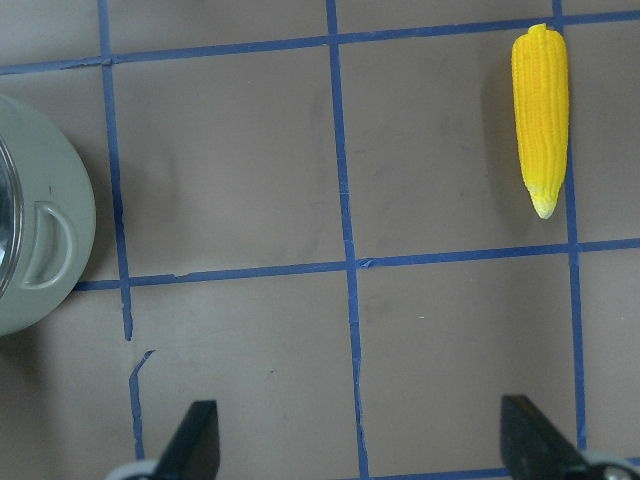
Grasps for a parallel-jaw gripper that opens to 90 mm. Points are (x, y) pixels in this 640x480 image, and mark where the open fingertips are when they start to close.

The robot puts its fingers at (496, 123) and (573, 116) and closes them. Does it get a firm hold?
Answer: Yes

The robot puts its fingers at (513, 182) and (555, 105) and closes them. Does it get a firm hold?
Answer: No

